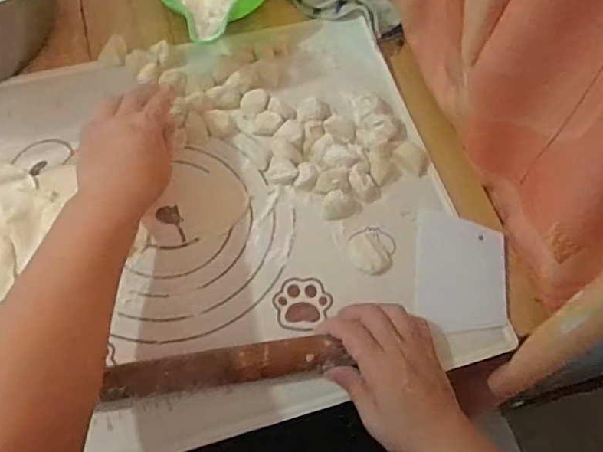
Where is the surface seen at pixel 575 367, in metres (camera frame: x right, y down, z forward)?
(0.381, 0.197, 0.777)

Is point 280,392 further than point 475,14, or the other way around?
point 280,392

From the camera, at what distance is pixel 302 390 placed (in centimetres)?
44.3

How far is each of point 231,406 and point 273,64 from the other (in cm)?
34.1

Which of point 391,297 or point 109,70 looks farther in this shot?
point 109,70

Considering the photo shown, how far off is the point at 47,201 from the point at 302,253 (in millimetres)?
236

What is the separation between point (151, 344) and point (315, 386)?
14.0 centimetres

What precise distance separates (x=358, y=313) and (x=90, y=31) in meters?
0.43

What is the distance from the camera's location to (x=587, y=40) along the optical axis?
0.34 m

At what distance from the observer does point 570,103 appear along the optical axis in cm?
37.8

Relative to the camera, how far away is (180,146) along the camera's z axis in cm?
52.5

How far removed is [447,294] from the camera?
0.49 metres

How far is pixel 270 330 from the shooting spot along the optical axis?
1.505ft

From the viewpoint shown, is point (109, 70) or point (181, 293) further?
point (109, 70)

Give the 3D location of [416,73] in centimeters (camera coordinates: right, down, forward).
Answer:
(12.4, -16.4, 59.4)

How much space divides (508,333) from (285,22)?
40.7cm

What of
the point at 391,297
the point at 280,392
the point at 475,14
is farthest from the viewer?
the point at 391,297

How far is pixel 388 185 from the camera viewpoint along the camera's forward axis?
1.743 ft

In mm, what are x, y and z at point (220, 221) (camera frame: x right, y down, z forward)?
(-76, -4, 503)

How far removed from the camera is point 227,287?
475 mm

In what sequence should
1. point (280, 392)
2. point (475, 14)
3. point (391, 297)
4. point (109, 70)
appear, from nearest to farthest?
point (475, 14) → point (280, 392) → point (391, 297) → point (109, 70)

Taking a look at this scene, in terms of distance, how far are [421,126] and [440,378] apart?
0.924 feet

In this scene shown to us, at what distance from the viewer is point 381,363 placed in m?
0.41
